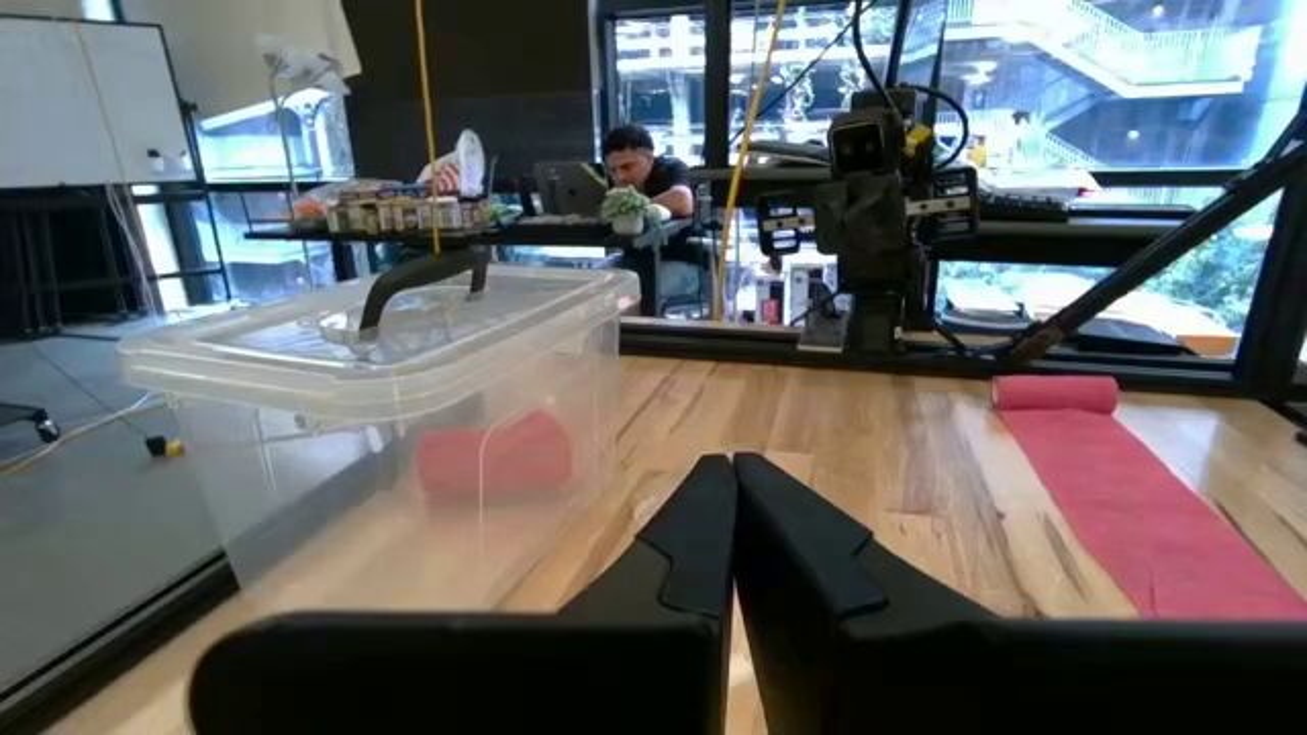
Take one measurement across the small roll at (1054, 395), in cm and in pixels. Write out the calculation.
Physical span ≈ 11.0 cm
Opposite edges: (993, 395), (1118, 395)
Apparent span = 1118 - 993 = 125 px
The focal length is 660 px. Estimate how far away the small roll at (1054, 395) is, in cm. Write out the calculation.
Distance = focal length × physical span / apparent span = 660 × 11.0 / 125 = 58.1 cm
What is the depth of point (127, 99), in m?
3.530
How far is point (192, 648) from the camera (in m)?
0.346
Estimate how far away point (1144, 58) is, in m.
2.717
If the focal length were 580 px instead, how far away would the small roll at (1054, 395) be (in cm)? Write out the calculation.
Distance = focal length × physical span / apparent span = 580 × 11.0 / 125 = 51.0 cm
